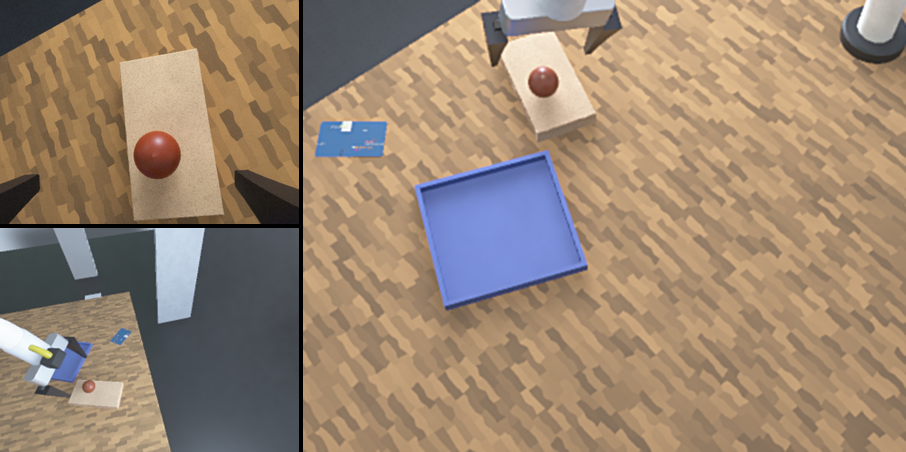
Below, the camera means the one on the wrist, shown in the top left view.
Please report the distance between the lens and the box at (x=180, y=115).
20.4 centimetres

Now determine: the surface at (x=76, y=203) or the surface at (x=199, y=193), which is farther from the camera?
The surface at (x=76, y=203)

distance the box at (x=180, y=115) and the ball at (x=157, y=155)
5.6 centimetres

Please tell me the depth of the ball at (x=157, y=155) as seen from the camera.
16.3 centimetres

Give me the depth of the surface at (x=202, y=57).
23.0 centimetres

